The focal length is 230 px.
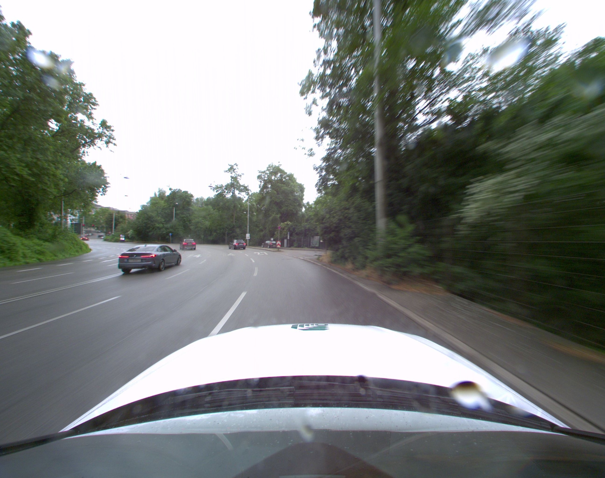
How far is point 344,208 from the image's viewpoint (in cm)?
1223

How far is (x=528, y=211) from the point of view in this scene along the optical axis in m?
3.94

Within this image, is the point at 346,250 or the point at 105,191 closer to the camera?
the point at 346,250

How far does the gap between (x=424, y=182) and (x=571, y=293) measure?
443 centimetres

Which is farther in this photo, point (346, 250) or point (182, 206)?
point (182, 206)

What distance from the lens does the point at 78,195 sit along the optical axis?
29.5 metres

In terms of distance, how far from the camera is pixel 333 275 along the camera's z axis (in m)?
9.42

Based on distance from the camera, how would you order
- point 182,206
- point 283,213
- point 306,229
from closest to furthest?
point 306,229 < point 283,213 < point 182,206

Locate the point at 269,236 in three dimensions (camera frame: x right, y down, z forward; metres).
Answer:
(-8.24, -0.35, 49.85)

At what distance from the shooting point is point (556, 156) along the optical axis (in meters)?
3.58

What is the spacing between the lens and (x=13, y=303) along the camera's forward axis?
6187 mm

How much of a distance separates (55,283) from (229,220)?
63.1m

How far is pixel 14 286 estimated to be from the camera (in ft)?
28.2

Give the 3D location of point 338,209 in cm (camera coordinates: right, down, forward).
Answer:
(172, -151, 1222)

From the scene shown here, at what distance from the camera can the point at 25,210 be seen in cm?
2455

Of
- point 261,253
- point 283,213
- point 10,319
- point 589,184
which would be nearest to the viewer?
point 589,184

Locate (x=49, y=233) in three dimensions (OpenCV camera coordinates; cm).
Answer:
(-3006, -44, 2645)

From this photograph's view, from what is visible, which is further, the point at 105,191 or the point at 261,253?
the point at 105,191

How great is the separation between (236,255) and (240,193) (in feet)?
148

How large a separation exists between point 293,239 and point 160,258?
105 ft

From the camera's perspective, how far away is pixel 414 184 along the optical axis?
26.6ft

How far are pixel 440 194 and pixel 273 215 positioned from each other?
4208 cm

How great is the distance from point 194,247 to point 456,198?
34418 mm
